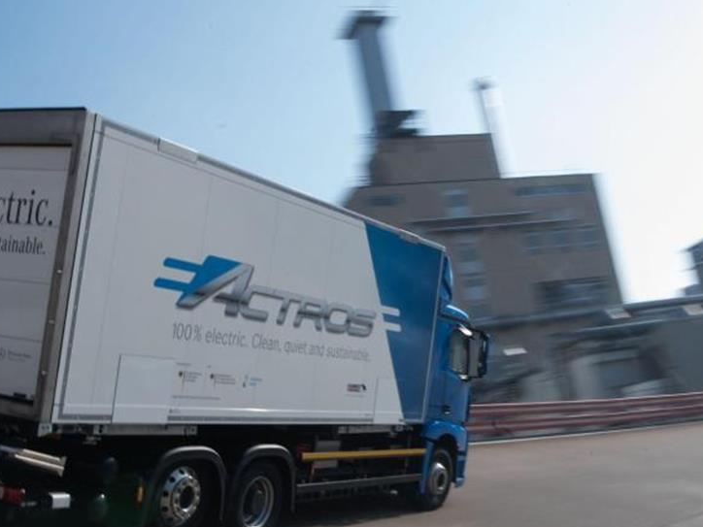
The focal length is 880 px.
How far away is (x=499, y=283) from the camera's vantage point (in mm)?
46342

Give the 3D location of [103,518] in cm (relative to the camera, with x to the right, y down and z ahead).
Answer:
(-202, 208, 718)

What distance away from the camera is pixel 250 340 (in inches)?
322

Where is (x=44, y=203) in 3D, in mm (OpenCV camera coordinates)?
(-2309, -451, 6696)

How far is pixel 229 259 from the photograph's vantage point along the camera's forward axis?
25.7 ft

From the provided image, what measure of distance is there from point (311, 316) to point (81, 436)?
2.76m

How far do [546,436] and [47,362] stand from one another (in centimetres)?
1565

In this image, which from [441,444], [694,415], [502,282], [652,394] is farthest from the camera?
[502,282]

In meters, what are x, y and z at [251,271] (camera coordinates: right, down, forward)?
(-0.92, 0.07, 8.09)

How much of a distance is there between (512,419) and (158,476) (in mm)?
13580

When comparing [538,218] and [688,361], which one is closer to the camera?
[688,361]

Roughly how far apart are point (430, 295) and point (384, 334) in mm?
1185

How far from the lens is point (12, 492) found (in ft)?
21.3

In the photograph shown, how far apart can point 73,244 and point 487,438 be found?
559 inches

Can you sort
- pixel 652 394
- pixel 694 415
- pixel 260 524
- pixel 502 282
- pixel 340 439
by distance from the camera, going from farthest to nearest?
pixel 502 282
pixel 652 394
pixel 694 415
pixel 340 439
pixel 260 524

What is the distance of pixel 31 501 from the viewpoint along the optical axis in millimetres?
6609

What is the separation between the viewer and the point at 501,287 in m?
46.1

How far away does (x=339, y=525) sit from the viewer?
9.84 m

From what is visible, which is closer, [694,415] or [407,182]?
[694,415]

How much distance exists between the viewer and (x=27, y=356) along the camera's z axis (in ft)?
21.4

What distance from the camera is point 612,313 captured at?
108 feet

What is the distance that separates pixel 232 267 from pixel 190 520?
7.38ft
